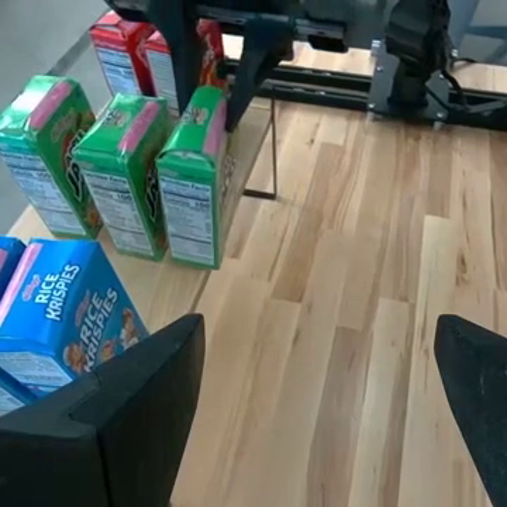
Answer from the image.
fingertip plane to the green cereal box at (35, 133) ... 0.238 metres
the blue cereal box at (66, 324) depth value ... 0.238 metres
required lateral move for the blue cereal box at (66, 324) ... left
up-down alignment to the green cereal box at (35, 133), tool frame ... up: 0.028 metres
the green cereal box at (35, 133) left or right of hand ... left
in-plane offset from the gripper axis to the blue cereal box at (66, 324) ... left: 0.125 metres / down: 0.059 metres
